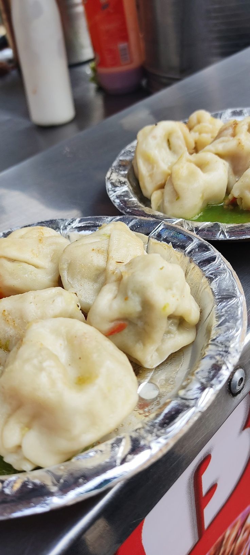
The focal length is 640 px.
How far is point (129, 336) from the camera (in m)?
0.268
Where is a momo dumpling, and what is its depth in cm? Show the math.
Pixel: (146, 310)
Opposite edges: (145, 256), (147, 367)
Apparent size = √((147 − 145)² + (367 − 256)²) = 111 px
True size ≈ 4.6 cm
Depth = focal length × true size ÷ apparent size = 640 × 4.6 ÷ 111 = 26.5 cm
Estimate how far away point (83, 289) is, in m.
0.283
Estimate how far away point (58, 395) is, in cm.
23.0
